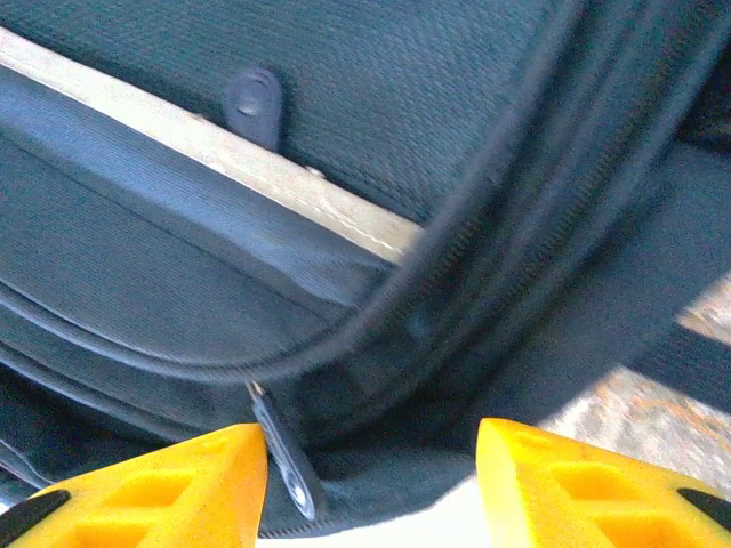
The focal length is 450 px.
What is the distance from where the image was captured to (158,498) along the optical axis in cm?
7.3

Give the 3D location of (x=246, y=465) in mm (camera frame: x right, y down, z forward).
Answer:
(-22, 35, 82)

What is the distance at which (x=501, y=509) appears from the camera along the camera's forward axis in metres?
0.080

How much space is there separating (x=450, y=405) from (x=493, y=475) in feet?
0.119

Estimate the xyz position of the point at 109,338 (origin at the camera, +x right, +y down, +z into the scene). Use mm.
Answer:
(-65, 16, 112)

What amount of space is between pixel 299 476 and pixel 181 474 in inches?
1.40

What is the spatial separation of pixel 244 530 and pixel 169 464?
20mm

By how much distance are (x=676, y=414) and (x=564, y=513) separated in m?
0.134

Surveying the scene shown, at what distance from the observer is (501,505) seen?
7.9cm

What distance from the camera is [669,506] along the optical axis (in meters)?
0.059

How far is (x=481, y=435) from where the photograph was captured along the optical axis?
9.1 centimetres

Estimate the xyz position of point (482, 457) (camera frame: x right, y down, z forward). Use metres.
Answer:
(0.024, 0.037, 0.091)

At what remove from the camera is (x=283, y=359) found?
0.344 ft

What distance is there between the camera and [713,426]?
15.6cm

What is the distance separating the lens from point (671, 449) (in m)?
0.158

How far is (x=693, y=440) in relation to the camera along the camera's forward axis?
15.7cm
